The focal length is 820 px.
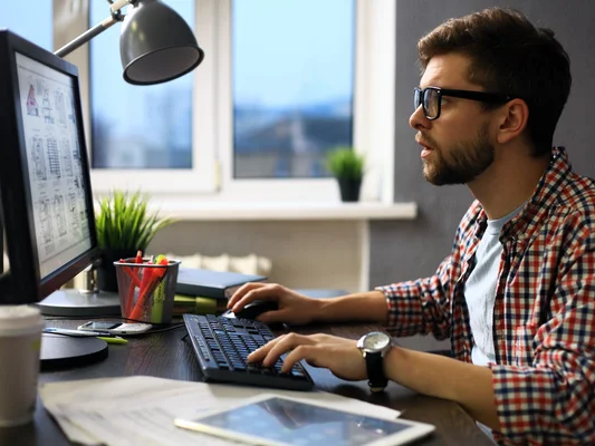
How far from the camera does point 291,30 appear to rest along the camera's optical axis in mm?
2831

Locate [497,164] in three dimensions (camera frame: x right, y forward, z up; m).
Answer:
(0.35, 1.42, 0.10)

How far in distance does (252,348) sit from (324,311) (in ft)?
1.25

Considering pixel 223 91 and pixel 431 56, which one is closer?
pixel 431 56

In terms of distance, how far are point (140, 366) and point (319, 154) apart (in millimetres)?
1896

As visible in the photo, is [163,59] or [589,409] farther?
[163,59]

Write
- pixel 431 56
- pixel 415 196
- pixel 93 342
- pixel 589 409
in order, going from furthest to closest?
pixel 415 196 > pixel 431 56 > pixel 93 342 > pixel 589 409

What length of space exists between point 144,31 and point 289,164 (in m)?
1.52

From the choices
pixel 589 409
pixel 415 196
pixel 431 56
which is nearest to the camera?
pixel 589 409

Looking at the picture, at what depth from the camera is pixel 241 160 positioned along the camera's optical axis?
114 inches

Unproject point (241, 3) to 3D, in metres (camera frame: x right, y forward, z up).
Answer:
(-0.19, 2.82, 0.76)

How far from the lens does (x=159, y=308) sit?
1376mm

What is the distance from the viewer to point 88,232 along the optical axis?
56.8 inches

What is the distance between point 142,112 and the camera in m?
2.83

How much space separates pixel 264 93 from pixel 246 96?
6 centimetres

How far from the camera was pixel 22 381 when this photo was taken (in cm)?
83

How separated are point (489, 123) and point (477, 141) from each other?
0.12 ft

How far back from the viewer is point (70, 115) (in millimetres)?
1339

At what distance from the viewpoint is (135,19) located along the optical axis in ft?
4.66

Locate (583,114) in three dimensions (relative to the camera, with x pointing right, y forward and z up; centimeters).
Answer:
(91, 259, 35)

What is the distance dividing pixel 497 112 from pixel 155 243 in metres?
1.52

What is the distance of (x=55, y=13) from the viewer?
2705 millimetres

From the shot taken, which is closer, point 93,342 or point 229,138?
point 93,342
